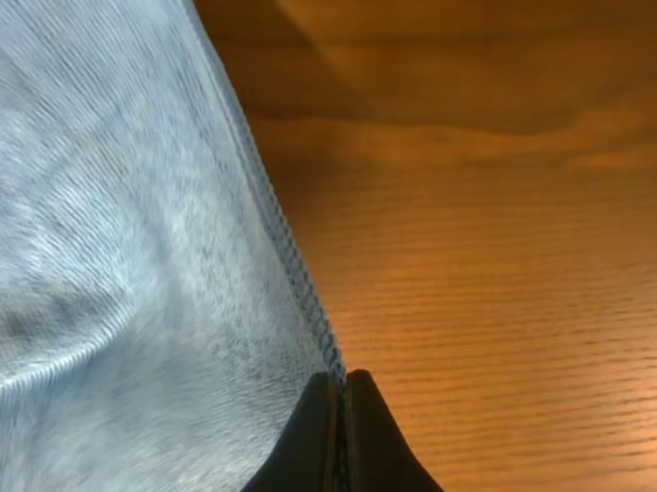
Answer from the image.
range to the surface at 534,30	173 mm
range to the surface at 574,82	178 mm
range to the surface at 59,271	156 mm
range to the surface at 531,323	194 mm
